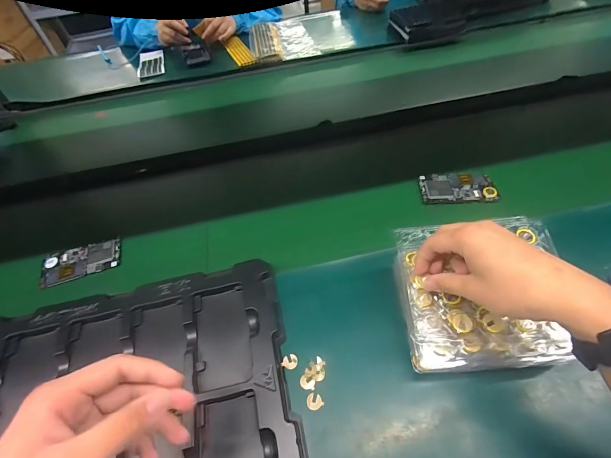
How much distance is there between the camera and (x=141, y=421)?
22.3cm

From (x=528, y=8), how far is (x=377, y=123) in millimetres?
541

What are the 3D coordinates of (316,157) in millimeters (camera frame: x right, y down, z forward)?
(43, -285, 1301)

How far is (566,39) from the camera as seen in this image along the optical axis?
1227 mm

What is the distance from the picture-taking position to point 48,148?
2.829 feet

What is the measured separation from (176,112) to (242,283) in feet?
2.65

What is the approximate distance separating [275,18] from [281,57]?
0.32 meters

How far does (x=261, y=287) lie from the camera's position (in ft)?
1.49

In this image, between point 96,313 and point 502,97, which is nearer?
point 96,313

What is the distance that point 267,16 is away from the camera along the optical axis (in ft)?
3.54

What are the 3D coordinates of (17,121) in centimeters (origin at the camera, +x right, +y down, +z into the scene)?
(-69.7, -25.9, 79.0)

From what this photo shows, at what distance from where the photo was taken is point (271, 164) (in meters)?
1.29

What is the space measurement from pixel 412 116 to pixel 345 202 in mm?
414

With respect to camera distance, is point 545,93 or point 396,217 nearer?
point 545,93

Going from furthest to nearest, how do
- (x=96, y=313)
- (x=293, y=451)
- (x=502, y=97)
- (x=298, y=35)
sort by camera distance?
(x=502, y=97), (x=298, y=35), (x=96, y=313), (x=293, y=451)

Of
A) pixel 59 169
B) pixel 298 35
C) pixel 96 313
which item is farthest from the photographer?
pixel 298 35

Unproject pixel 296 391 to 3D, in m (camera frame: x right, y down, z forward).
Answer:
(-0.011, 0.194, 0.389)

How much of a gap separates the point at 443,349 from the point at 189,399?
259 mm

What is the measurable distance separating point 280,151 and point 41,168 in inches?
29.43

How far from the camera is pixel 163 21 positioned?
0.92m

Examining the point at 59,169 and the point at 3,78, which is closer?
the point at 59,169

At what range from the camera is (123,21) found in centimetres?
102.2

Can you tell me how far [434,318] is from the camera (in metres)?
0.37
